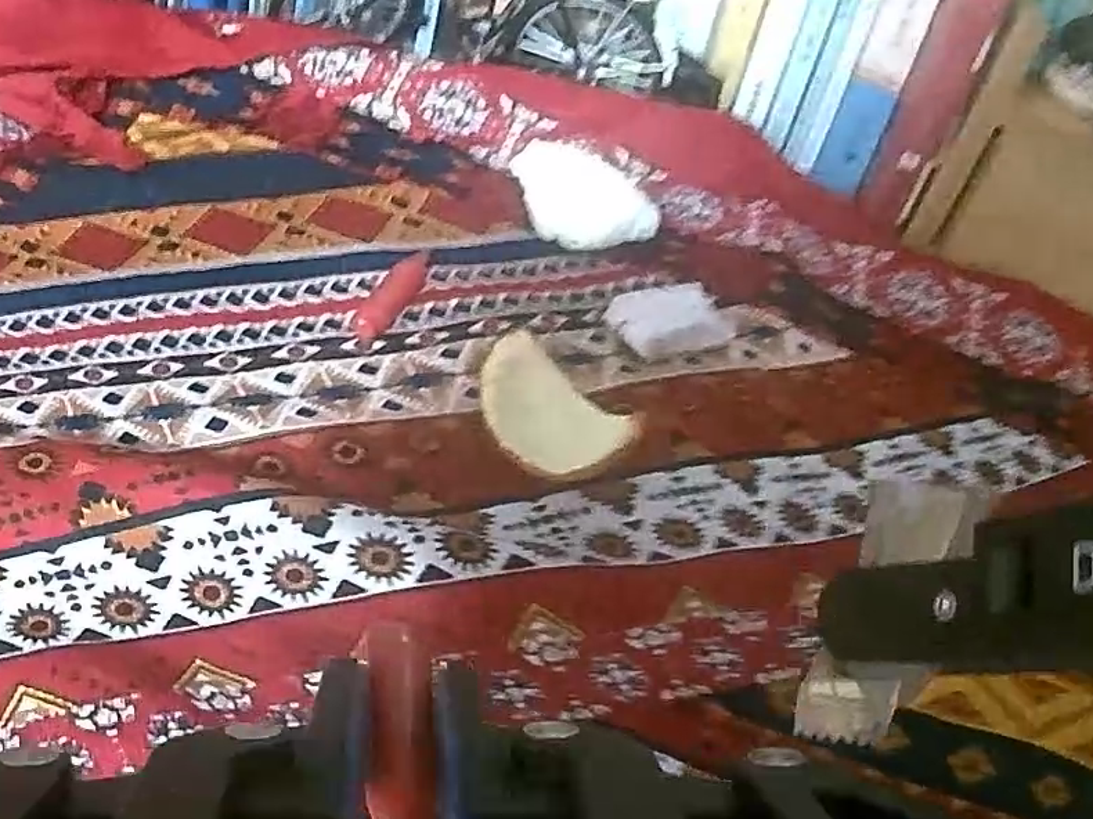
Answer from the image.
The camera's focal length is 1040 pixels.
### Which vertical direction in the image is the red strip from the pale curved peel? Choose up or down.
A: up
B: down
A

### quick one: does the red strip move right or left to get to the folded checked tissue at pixel <668, 320>?
A: left
B: right
B

### To put the red strip where the crumpled white tissue at pixel <579, 194> is, should it go right or left in the photo?
A: left
B: right
B

### If the robot picked up the folded checked tissue at pixel <668, 320> and carried it over to the crumpled white tissue at pixel <579, 194>, would it move up or down in the image?
A: down
B: up
B

